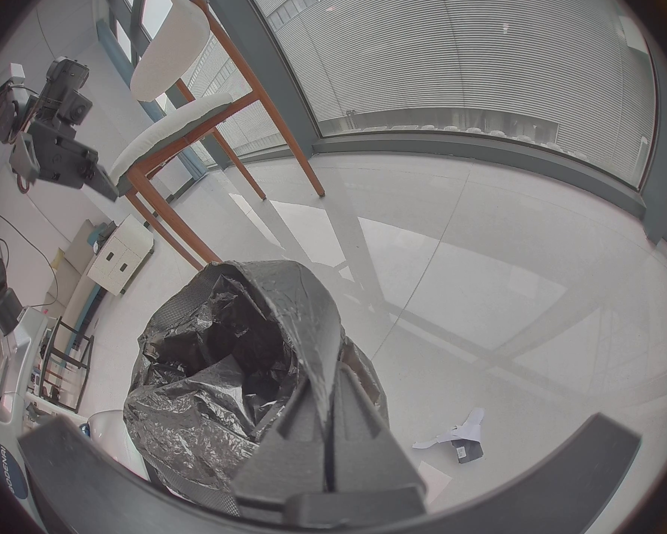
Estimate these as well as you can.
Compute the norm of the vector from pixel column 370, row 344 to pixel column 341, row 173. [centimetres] Close to 65.9 cm.
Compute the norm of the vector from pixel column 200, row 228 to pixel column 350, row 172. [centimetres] Close to 94.6 cm.
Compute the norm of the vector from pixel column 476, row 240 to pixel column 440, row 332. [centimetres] Close to 22.2 cm.
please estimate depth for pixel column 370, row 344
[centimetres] It's 33.1 cm away.
